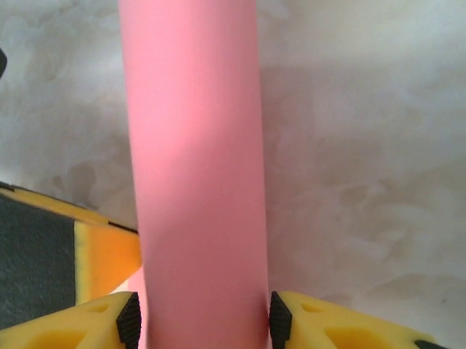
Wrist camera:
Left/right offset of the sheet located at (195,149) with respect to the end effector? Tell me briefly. I'd say 0.3 cm to the left.
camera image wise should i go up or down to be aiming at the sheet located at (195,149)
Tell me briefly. That's a move up.
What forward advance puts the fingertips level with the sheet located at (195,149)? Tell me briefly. Looks like 1.1 cm.
